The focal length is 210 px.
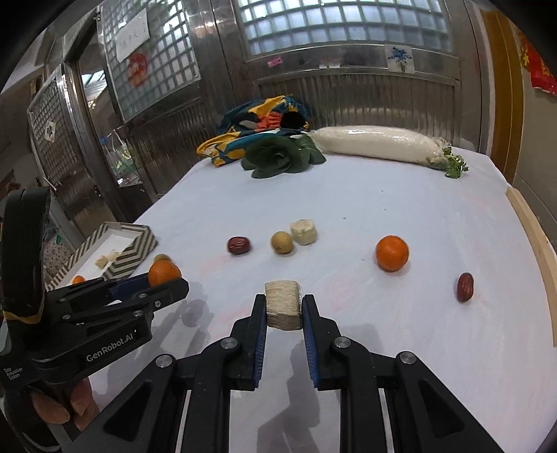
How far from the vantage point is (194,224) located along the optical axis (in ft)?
1.08

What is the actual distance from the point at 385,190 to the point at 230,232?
9.51 inches

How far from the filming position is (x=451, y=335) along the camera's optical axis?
0.12 meters

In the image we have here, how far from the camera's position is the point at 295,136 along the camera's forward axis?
0.49 metres

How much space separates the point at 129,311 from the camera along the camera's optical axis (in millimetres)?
108

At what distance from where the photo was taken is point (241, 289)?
21.3 centimetres

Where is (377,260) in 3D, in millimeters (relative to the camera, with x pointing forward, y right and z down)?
(195, 96, 12)

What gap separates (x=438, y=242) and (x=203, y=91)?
0.83 meters

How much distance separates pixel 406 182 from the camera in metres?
0.31

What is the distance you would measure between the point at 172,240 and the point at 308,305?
27.7 centimetres

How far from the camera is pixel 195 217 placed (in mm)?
345

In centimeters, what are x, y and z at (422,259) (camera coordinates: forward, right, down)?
(19.1, 15.1, 1.2)

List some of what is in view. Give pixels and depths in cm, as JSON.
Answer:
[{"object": "pale chunk", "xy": [282, 305], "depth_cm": 11.0}]

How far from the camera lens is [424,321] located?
143 millimetres

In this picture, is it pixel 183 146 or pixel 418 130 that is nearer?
pixel 418 130

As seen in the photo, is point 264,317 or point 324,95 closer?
point 264,317

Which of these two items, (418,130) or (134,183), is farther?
(134,183)

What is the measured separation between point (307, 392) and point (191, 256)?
21.7cm
